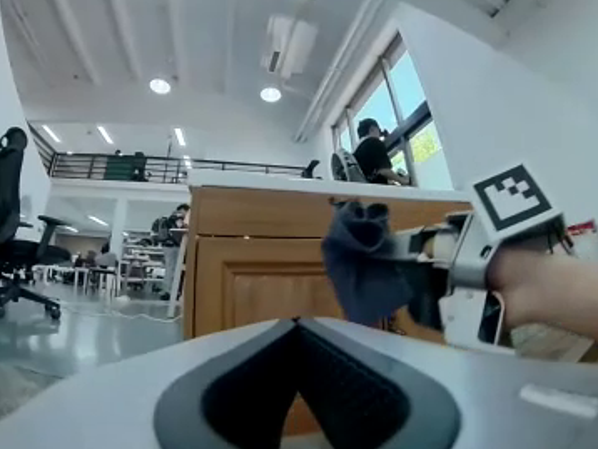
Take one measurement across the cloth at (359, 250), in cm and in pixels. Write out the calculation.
True size: about 13.0 cm
Endpoints: (345, 202), (380, 319)
Size in pixels = sqrt((380 - 345)^2 + (319 - 202)^2) = 122 px
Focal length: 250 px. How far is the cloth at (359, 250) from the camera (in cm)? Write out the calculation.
Distance from the camera = focal length * true size / size in pixels = 250 * 13.0 / 122 = 26.6 cm
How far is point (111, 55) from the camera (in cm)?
578.9
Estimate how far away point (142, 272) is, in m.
5.927
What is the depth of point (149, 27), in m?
5.175
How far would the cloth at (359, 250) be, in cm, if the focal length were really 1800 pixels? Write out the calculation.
Distance from the camera = focal length * true size / size in pixels = 1800 * 13.0 / 122 = 191.8 cm
